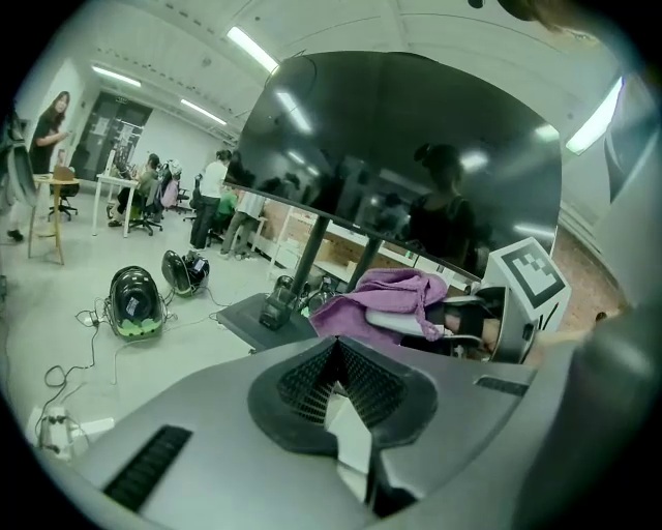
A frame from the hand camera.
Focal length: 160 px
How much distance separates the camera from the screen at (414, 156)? Relative to the camera, the screen at (414, 156) sits at a depth of 0.359 metres.
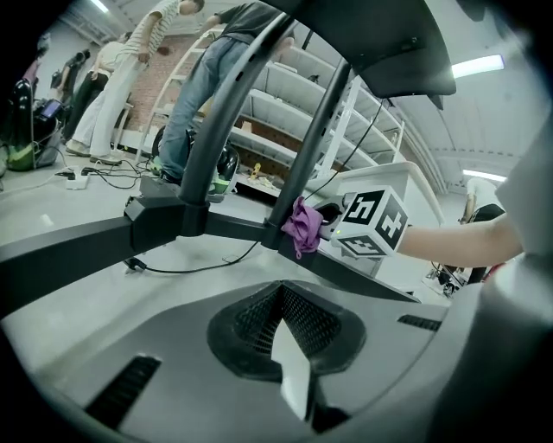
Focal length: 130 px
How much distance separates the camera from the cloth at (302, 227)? Relative to the camera, the cloth at (302, 227) sits at a depth of 0.245 metres.
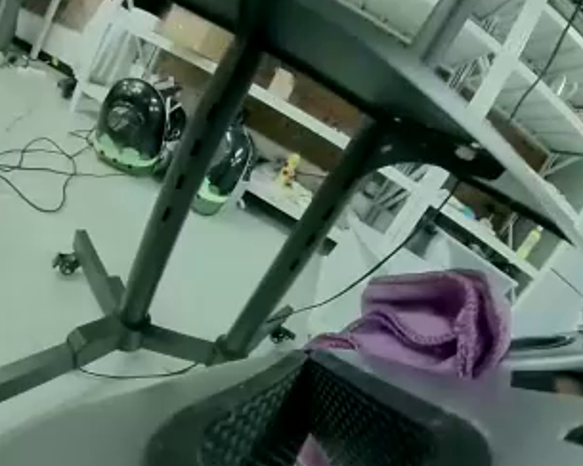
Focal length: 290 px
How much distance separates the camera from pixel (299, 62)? Relative to the camera, pixel (299, 62) sits at a depth of 0.289 metres.
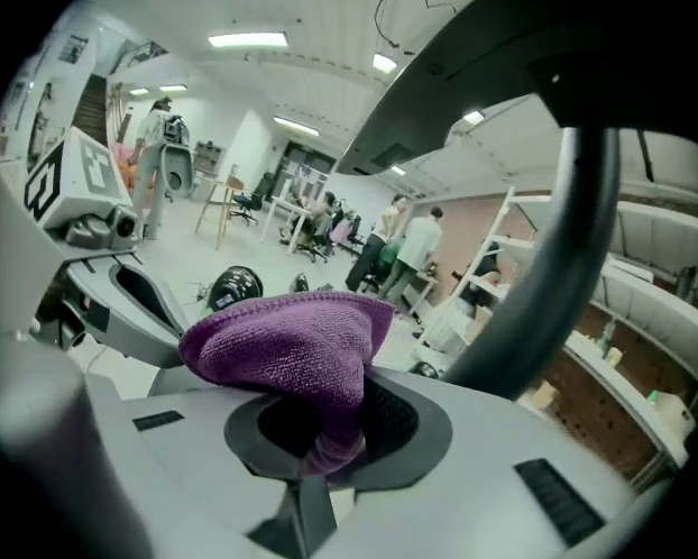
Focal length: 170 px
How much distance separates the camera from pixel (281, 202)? Relative to the camera, pixel (281, 202) sits at a depth of 2.391 metres.
